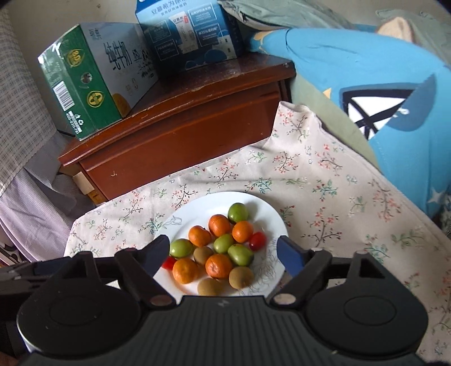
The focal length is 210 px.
Can I get the width of the tangerine at (243, 229)?
[A] 3.0 cm [B] 1.7 cm [C] 1.0 cm
A

What's the distance to the orange at (218, 266) from the camera position?
[A] 35.4 cm [B] 11.1 cm [C] 16.4 cm [D] 24.1 cm
D

